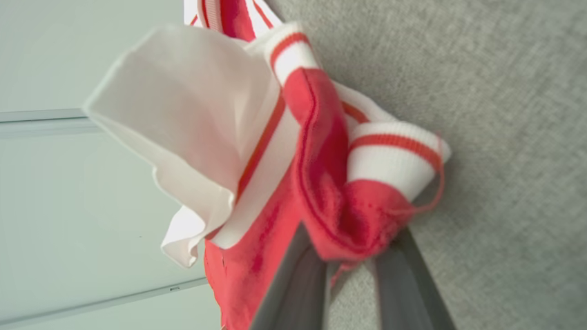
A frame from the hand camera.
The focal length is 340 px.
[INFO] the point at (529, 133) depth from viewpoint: 6 centimeters.
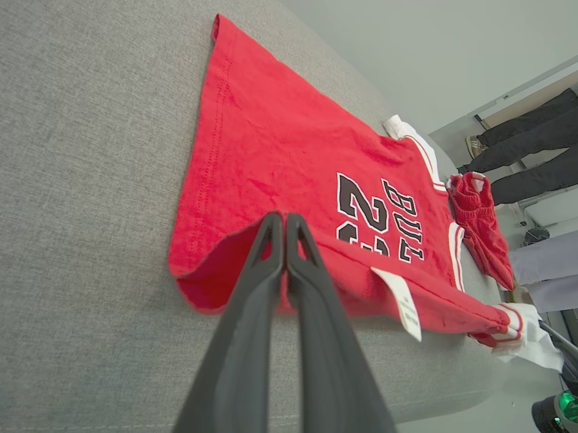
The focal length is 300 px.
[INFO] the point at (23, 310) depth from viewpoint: 12 centimeters.
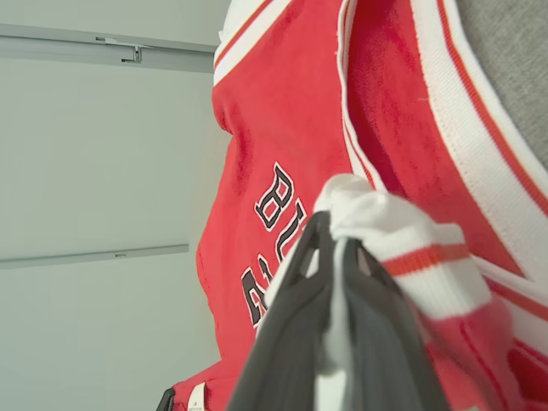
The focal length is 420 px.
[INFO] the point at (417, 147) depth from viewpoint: 14 centimeters.
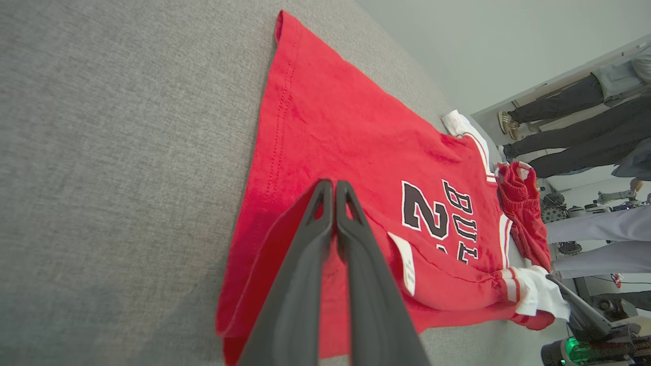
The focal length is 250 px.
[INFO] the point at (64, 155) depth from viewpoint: 9 centimeters.
